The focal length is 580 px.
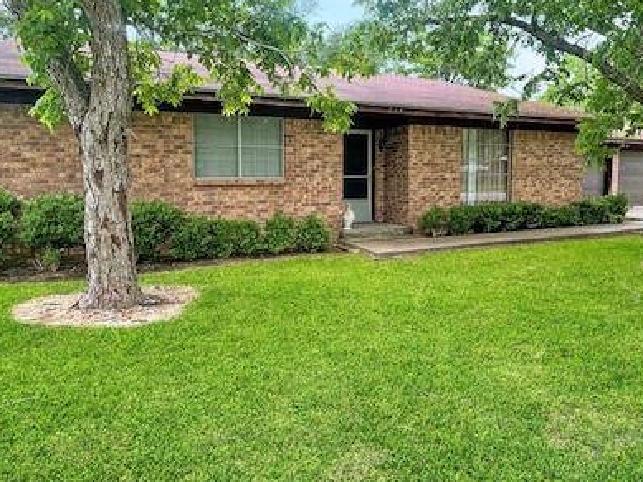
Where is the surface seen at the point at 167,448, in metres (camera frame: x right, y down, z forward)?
(-0.86, 1.17, 3.21)

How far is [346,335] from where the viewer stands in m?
5.34

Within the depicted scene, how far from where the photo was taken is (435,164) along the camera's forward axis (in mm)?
12853

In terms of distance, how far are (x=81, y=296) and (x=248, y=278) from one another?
2.24m

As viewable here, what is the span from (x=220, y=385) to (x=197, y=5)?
510 cm

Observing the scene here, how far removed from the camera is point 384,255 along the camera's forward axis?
10.1m

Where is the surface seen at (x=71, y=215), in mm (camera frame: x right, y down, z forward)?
(-3606, -343, 8730)

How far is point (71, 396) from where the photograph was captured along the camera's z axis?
398 cm

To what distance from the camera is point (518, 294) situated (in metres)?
6.93

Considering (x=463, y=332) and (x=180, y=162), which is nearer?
(x=463, y=332)

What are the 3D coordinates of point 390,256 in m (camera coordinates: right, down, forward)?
(1.20, 0.29, 9.97)

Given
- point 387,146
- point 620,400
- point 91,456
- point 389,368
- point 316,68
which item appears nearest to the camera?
point 91,456

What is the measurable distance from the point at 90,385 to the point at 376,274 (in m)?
4.83

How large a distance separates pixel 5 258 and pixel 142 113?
127 inches

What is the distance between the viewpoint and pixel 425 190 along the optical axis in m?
12.7

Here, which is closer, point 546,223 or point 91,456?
point 91,456

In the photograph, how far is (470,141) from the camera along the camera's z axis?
43.8 ft

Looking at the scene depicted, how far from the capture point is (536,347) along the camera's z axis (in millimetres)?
4880

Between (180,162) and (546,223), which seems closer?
(180,162)

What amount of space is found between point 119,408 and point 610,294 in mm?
5700

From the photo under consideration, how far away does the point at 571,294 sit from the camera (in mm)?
6876

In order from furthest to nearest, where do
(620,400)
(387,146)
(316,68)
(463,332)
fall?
(387,146) > (316,68) > (463,332) > (620,400)

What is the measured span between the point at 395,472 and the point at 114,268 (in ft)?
14.9
